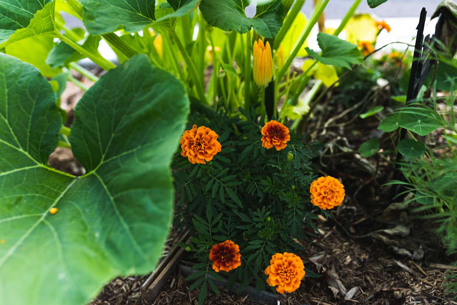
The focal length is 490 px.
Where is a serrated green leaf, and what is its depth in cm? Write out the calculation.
Location: (336, 52)
Opposite edges: (305, 48), (363, 59)
Span in the image = √((363 - 305)² + (59 - 48)²) = 59 px
True span ≈ 9.9 cm
Distance = focal length × true span / span in the image = 490 × 9.9 / 59 = 82.2 cm
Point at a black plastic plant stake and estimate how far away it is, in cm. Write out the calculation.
Location: (412, 87)
Opposite edges: (393, 196), (425, 8)
Span in the image = √((425 - 393)² + (196 - 8)²) = 191 px
True span ≈ 29.2 cm
Distance = focal length × true span / span in the image = 490 × 29.2 / 191 = 74.9 cm
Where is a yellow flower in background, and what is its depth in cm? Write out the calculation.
Location: (262, 63)
Opposite edges: (260, 39), (263, 86)
Span in the image = √((263 - 260)² + (86 - 39)²) = 47 px
True span ≈ 7.3 cm
Distance = focal length × true span / span in the image = 490 × 7.3 / 47 = 76.1 cm
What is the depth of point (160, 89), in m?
0.61
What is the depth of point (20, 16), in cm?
74.1
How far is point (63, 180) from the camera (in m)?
0.68
